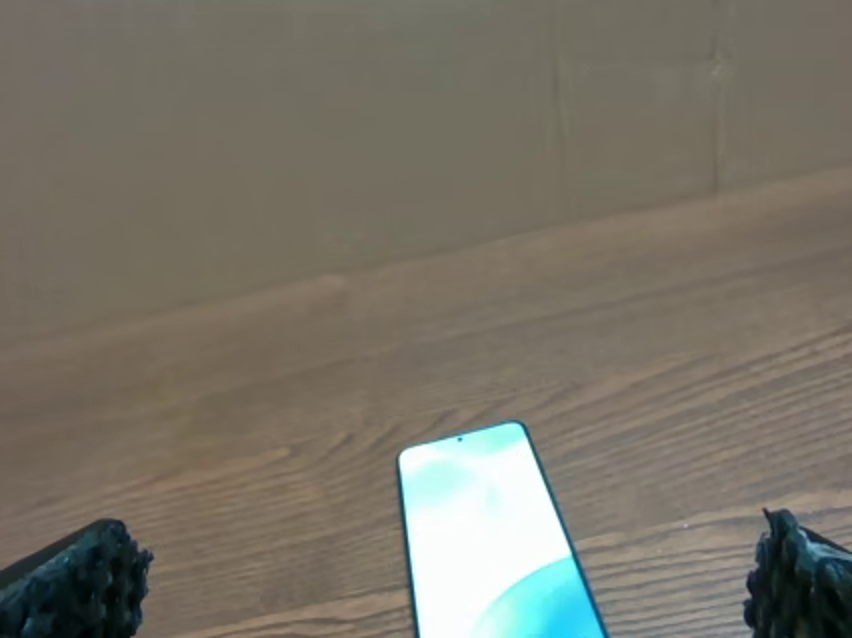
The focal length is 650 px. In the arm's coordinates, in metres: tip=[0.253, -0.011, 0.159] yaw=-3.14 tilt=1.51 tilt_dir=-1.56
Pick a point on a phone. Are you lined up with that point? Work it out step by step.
Phone: at (503, 601)
Spot straight below the gripper: below the image
Error right in the image ≈ -0.004 m
Error up in the image ≈ 0.113 m
Image right, in the arm's axes = (cos(yaw), sin(yaw)) = (cos(-3.14), sin(-3.14)) = (-1.000, -0.002)
Image up, in the arm's axes = (-sin(yaw), cos(yaw)) = (0.002, -1.000)
Move = error right × image right + error up × image up = -0.004 × (-1.000, -0.002) + 0.113 × (0.002, -1.000) = (0.004, -0.113) m
Target = tip + move = (0.253, -0.011) + (0.004, -0.113) = (0.257, -0.124) m
Length of the move = √(0.004² + (-0.113)²) = 0.113 m
Lined up (within 0.02 m)? 0.113 ≥ 0.02, so no
